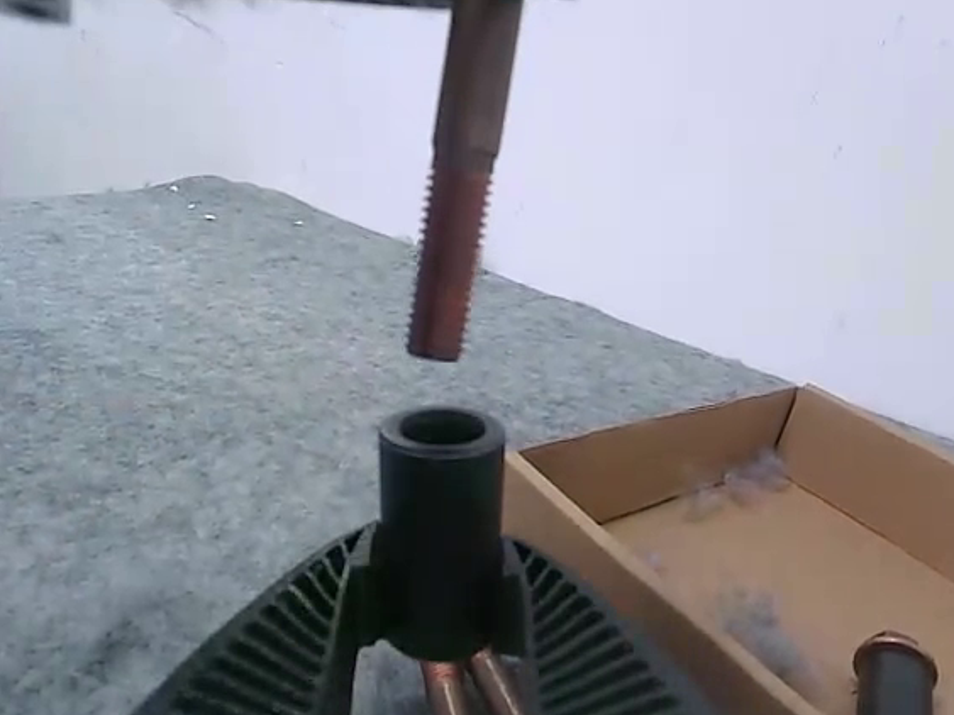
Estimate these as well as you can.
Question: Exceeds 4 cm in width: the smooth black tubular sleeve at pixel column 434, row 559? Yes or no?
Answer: No.

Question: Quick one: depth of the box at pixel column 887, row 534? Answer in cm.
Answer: That's 31.6 cm.

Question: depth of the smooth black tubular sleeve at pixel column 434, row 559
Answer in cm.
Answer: The camera is 11.7 cm from the smooth black tubular sleeve at pixel column 434, row 559.

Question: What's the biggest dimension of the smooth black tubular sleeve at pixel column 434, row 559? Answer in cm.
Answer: 4.1 cm or so.

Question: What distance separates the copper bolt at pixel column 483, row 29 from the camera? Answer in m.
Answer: Roughly 0.098 m from the viewpoint.

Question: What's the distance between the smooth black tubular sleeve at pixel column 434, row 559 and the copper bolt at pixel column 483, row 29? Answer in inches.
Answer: It's about 3.0 in.

